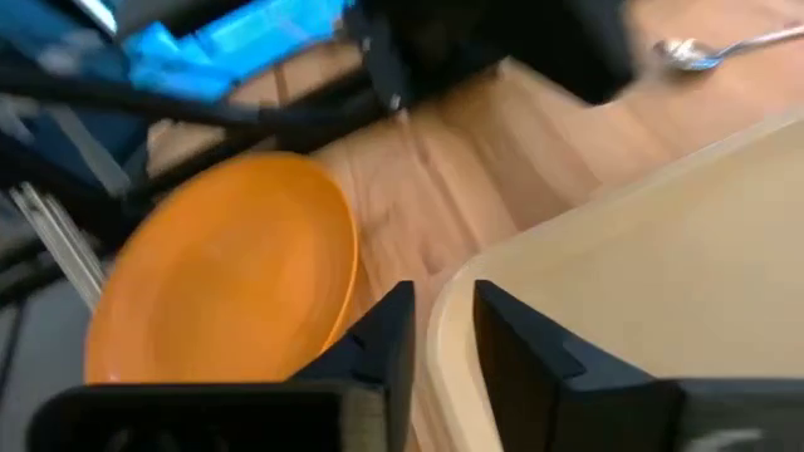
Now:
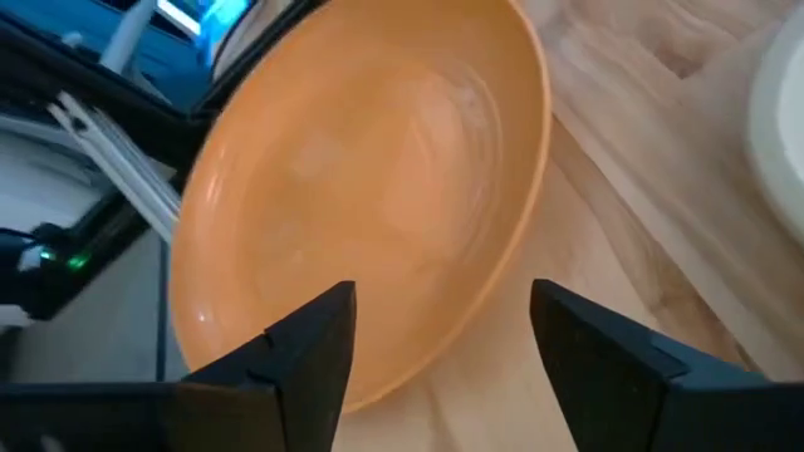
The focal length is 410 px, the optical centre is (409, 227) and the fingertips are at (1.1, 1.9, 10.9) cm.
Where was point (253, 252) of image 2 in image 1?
[158, 327]
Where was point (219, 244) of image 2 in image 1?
[132, 316]
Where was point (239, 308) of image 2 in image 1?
[142, 371]
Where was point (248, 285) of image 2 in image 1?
[150, 352]
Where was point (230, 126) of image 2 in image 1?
[155, 234]
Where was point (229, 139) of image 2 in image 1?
[152, 244]
